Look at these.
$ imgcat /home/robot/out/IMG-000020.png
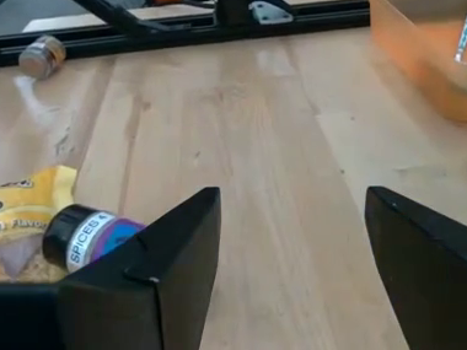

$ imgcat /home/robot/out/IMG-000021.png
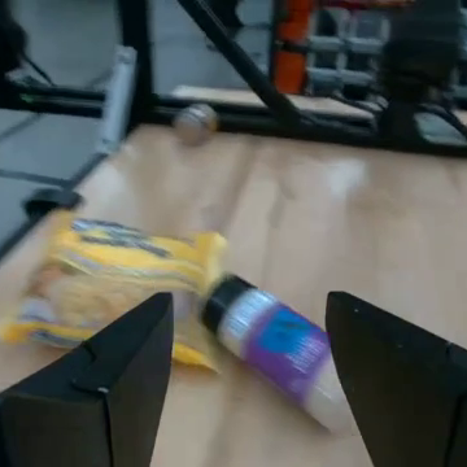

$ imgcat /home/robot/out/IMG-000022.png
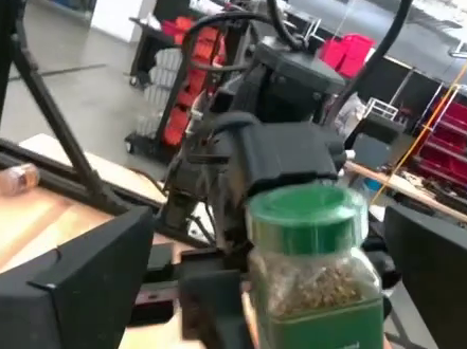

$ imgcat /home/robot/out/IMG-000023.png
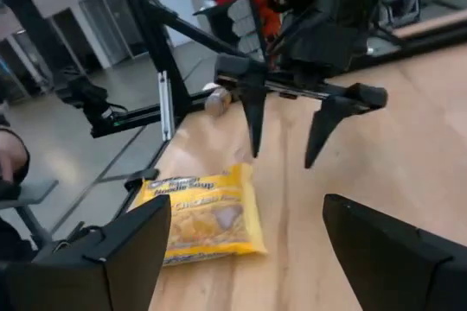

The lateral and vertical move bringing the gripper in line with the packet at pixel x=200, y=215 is 1.2 inches to the left and 3.9 inches down.
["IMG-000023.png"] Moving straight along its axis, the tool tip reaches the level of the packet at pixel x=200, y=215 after 5.8 inches.
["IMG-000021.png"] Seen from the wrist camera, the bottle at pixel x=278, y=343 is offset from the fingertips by 1.2 inches to the right.
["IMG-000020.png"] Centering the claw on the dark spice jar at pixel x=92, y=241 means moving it 4.4 inches to the left and 3.7 inches down.
